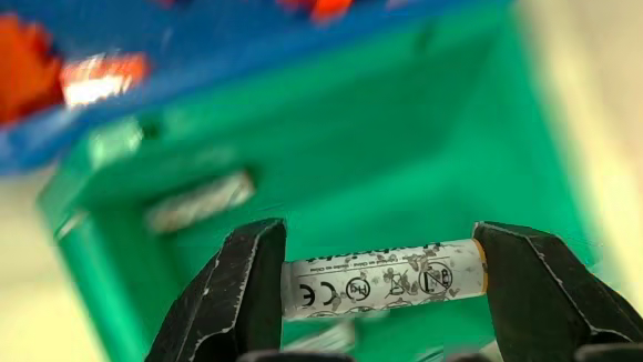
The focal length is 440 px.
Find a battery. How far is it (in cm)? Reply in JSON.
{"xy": [328, 287], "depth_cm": 10.2}
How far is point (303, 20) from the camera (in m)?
0.188
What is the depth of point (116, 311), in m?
0.147
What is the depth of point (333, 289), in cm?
10.2
